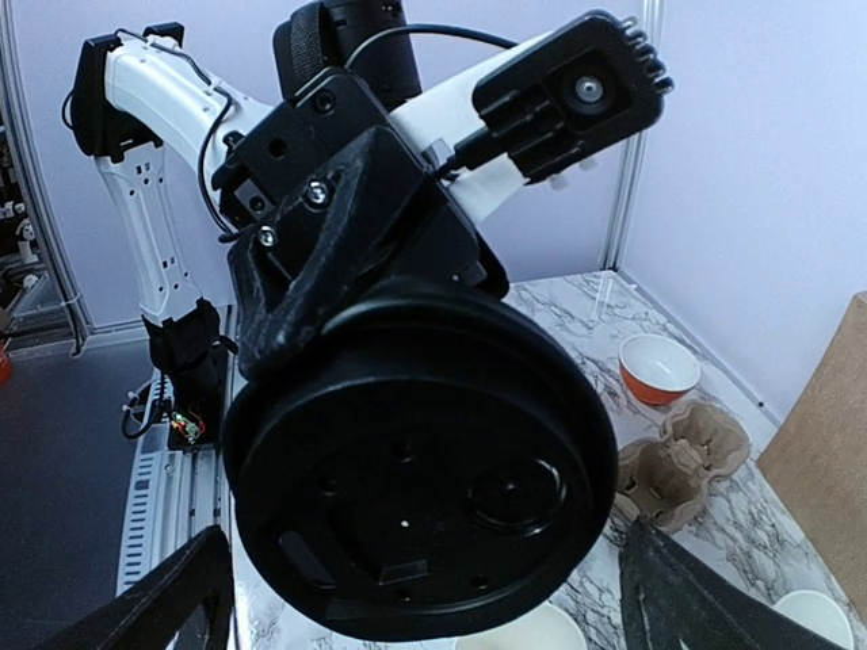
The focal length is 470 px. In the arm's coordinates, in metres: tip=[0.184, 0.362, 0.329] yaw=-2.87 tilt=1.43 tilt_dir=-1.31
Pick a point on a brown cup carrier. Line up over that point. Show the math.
Brown cup carrier: pixel (667, 474)
Going straight down, the gripper lands at: (427, 557)
Error right in the image ~ 0.267 m
Error up in the image ~ 0.215 m
Image right, in the arm's axes = (cos(yaw), sin(yaw)) = (cos(-2.87), sin(-2.87)) = (-0.963, -0.268)
Image up, in the arm's axes = (-sin(yaw), cos(yaw)) = (0.268, -0.963)
Move = error right * image right + error up * image up = 0.267 * (-0.963, -0.268) + 0.215 * (0.268, -0.963) = (-0.200, -0.279) m
Goal = tip + move = (0.184, 0.362) + (-0.200, -0.279) = (-0.016, 0.083) m
Distance to move = sqrt((-0.200)**2 + (-0.279)**2) = 0.343 m
Already lined up (within 0.02 m)? 0.343 >= 0.02, so no
